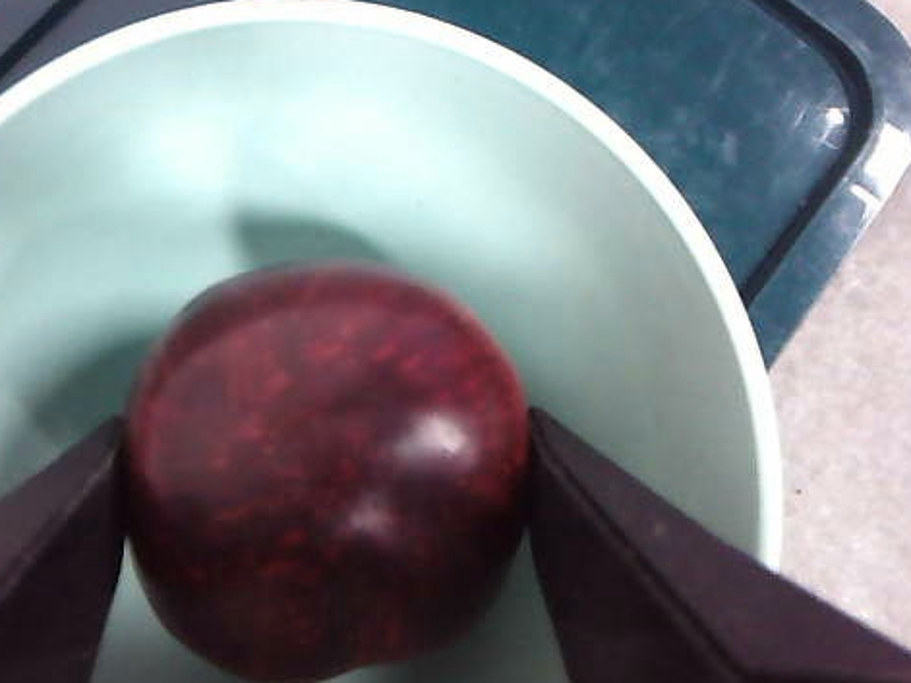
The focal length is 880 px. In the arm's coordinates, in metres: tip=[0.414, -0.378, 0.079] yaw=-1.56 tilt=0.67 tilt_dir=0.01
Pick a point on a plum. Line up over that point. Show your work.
Plum: pixel (329, 465)
Spot straight below the gripper: (337, 438)
Offset right in the image ≈ -0.001 m
Offset up in the image ≈ -0.004 m
Image right, in the arm's axes = (cos(yaw), sin(yaw)) = (cos(-1.56), sin(-1.56)) = (0.011, -1.000)
Image up, in the arm's axes = (-sin(yaw), cos(yaw)) = (1.000, 0.011)
Move = offset right · image right + offset up · image up = -0.001 · (0.011, -1.000) + (-0.004) · (1.000, 0.011) = (-0.004, 0.001) m
Target = tip + move = (0.414, -0.378) + (-0.004, 0.001) = (0.410, -0.377) m
Distance to move = √((-0.004)² + 0.001²) = 0.004 m
Lined up already (within 0.02 m)? 0.004 < 0.02, so yes
